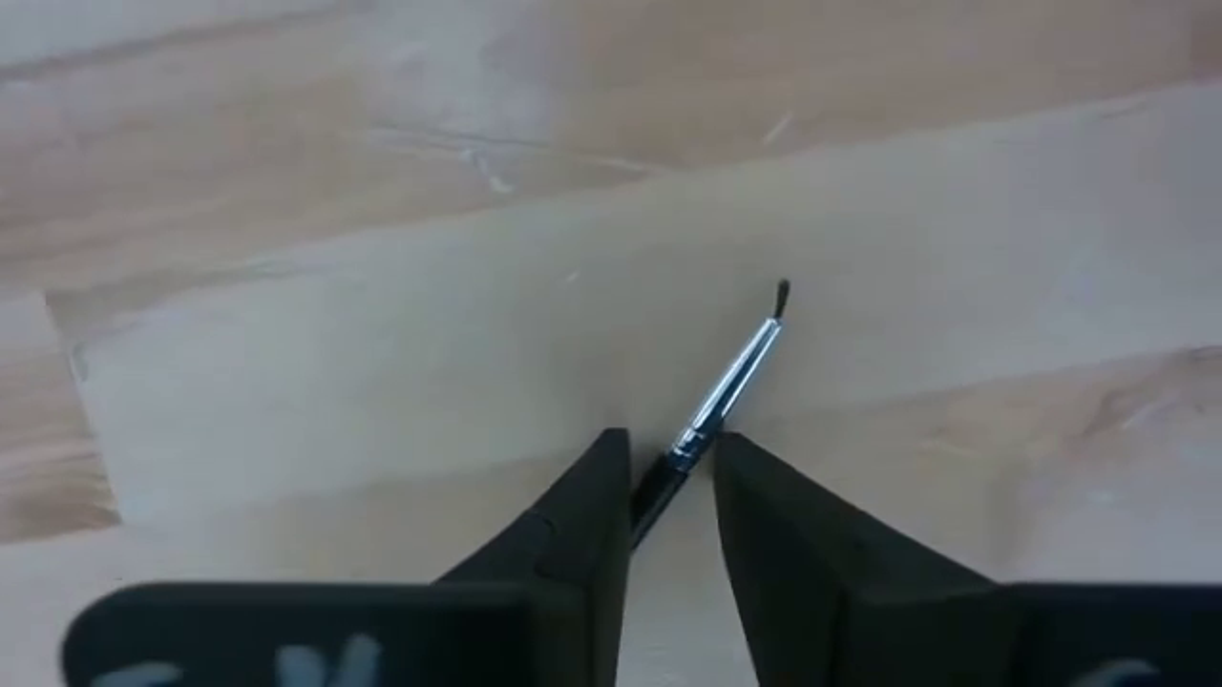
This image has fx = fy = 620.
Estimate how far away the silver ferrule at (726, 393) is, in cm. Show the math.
Physical size: about 3.1 cm
Opposite edges: (676, 466), (778, 319)
Apparent size = sqrt((778 - 676)^2 + (466 - 319)^2) = 179 px
Depth = focal length * physical size / apparent size = 620 * 3.1 / 179 = 10.7 cm
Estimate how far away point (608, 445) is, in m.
0.099
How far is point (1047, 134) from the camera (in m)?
0.098
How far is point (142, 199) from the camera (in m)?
0.101
